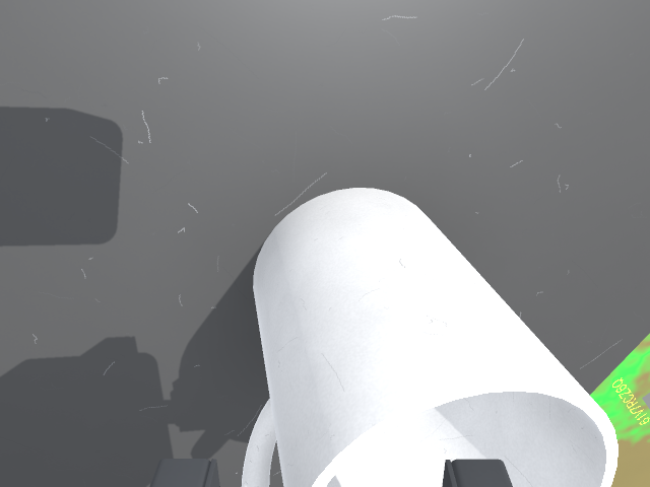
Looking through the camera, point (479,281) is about 149 mm away.
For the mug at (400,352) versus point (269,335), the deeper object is point (269,335).
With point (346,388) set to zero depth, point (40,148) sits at 53 mm.
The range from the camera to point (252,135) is 179 mm.
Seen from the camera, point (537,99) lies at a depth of 194 mm.
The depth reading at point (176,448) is 237 mm.
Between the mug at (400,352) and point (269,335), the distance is 58 mm.
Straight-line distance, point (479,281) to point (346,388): 57 mm.
